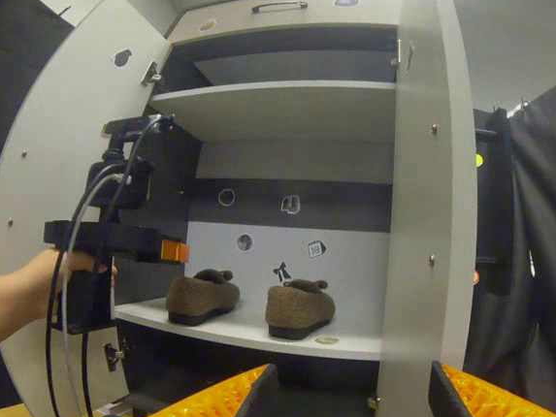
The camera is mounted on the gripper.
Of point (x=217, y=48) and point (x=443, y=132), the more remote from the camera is point (x=217, y=48).
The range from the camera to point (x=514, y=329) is 34.1 inches.
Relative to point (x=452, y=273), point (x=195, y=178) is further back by 25.7 inches.
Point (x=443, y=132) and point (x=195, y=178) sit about 27.5 inches from each other.
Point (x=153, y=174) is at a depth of 24.8 inches.
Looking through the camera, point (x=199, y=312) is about 19.5 inches away.
